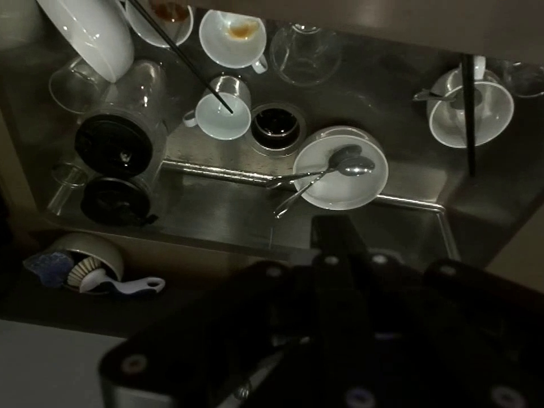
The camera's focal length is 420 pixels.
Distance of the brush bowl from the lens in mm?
roughly 662mm
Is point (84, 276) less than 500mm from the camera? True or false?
false
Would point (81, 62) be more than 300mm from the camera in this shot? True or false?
true
